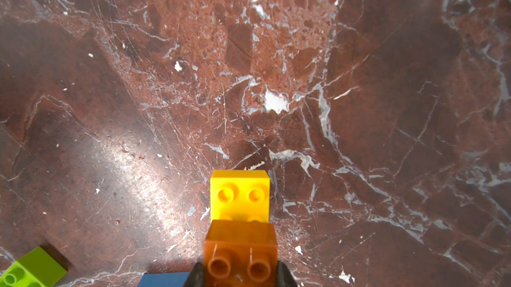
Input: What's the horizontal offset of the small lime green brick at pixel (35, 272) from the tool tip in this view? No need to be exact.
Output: left 0.16 m
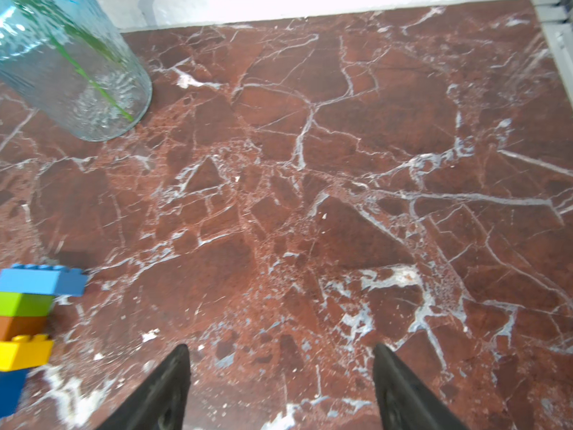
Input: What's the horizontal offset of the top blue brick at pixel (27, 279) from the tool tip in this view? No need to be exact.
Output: left 0.24 m
